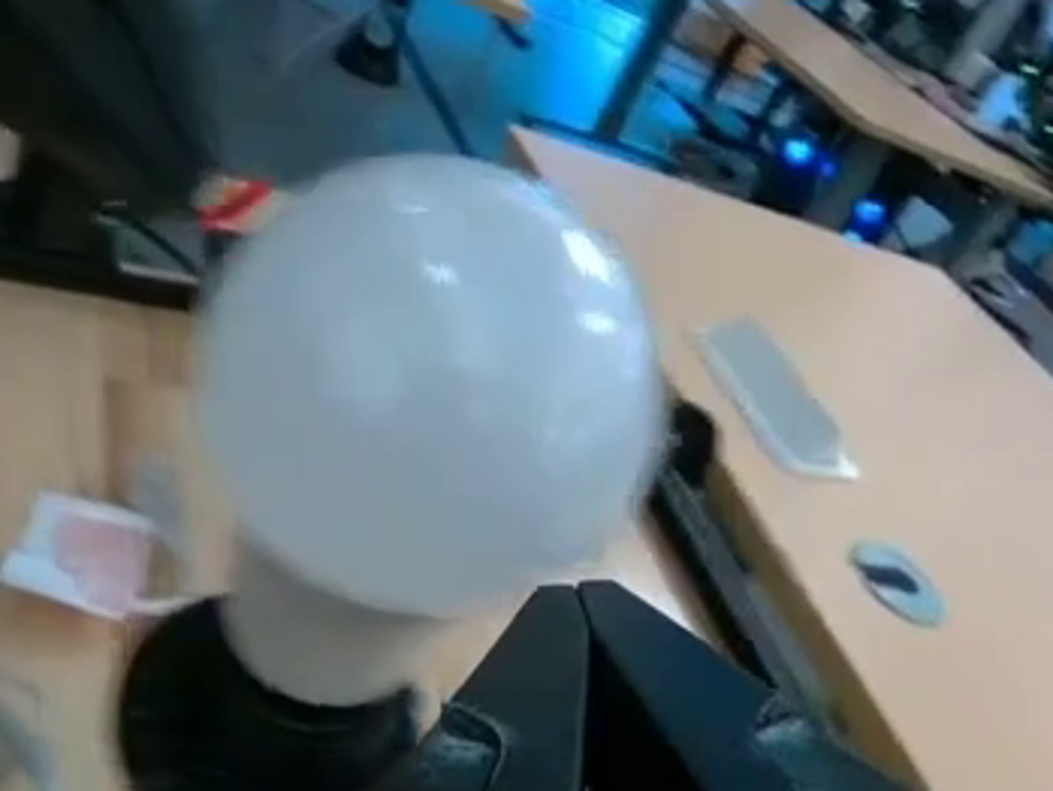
teleop here, will the small tag located at (79, 560) fit between the pads at 10 centimetres open? Yes or no? Yes
Find the depth of the small tag located at (79, 560). 41.5 centimetres
distance from camera to the bulb? 10.6 centimetres
